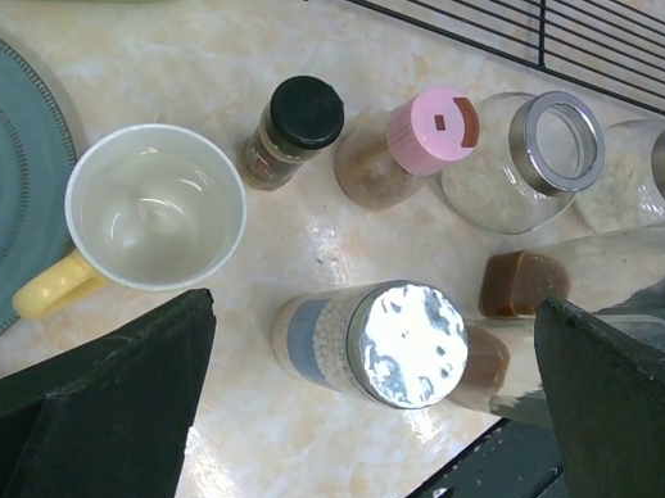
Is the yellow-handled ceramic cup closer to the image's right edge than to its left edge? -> no
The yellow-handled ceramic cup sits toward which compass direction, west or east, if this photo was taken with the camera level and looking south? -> east
